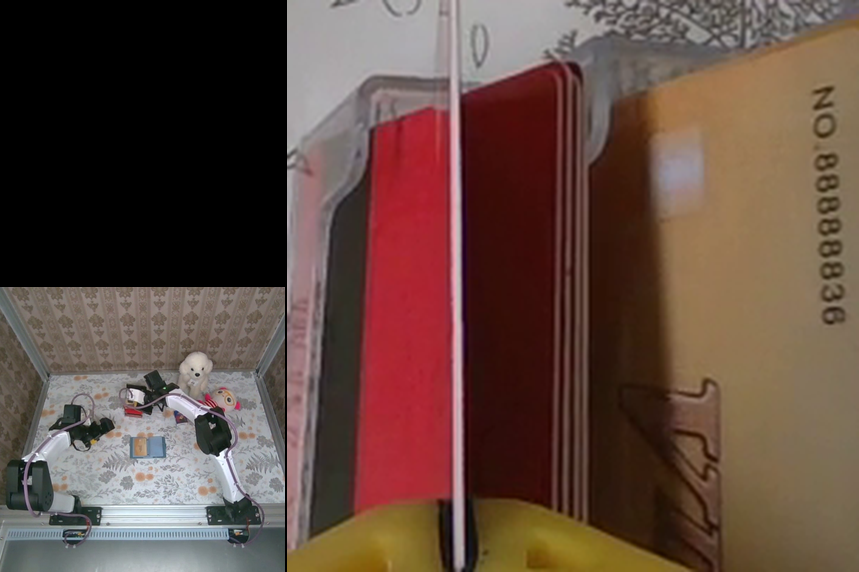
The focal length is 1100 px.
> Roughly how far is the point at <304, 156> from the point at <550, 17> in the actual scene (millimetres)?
48 millimeters
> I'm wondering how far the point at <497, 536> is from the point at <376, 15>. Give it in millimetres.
111 millimeters
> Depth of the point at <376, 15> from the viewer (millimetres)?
174 millimeters
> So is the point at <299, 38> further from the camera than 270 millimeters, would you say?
nope
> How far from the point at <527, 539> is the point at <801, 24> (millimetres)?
138 millimeters
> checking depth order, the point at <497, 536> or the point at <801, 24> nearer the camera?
the point at <497, 536>
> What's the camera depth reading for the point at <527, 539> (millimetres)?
86 millimeters
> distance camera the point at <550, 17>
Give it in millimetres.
183 millimeters
